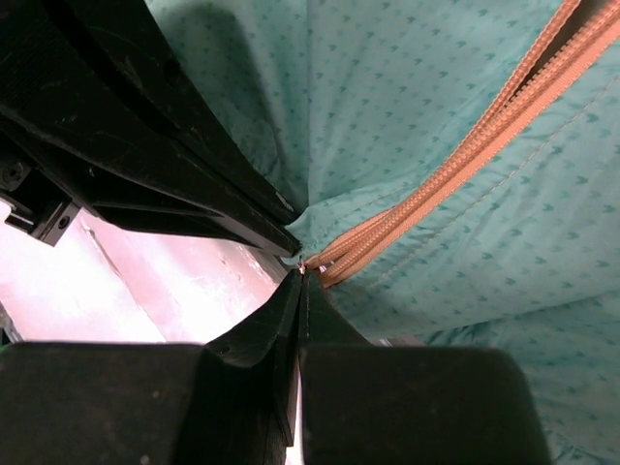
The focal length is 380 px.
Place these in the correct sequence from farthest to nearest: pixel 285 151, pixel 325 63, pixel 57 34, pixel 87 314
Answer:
pixel 87 314
pixel 285 151
pixel 325 63
pixel 57 34

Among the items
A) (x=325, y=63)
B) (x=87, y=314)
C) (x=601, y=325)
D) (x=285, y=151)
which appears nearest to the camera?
(x=601, y=325)

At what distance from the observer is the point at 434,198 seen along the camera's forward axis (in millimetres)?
117

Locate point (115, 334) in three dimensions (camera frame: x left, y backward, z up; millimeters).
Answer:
(188, -350, -97)

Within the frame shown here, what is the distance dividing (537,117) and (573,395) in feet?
0.293

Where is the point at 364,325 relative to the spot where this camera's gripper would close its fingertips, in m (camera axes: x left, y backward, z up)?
(-0.024, 0.002, -0.018)

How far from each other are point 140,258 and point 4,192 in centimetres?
15.4

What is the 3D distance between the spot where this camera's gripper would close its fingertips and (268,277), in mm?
55

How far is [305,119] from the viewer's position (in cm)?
15.4

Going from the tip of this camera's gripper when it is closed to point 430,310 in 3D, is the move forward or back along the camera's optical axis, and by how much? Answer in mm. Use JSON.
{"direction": "back", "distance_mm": 21}

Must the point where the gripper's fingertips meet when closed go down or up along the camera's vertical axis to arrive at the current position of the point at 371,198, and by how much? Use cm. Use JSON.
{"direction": "up", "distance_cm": 3.1}

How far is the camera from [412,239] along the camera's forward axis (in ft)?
0.404

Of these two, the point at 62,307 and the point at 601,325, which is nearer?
the point at 601,325

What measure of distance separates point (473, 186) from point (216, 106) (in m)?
0.120

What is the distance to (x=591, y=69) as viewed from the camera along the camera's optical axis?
3.51 inches

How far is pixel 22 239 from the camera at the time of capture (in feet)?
1.449

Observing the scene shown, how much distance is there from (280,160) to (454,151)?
7.9cm

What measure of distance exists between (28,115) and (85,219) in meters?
0.270

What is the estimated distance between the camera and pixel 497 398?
0.101 feet

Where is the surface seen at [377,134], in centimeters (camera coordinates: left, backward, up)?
(-2.2, -14.2, 3.6)

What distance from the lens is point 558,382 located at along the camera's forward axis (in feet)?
0.402

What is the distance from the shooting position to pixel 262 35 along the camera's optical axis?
15.2 cm

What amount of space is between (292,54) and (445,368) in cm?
14.4

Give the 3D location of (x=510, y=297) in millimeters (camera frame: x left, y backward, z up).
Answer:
(-57, -112, -20)

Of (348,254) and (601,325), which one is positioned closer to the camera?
(601,325)

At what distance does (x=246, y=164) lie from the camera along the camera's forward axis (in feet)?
0.463
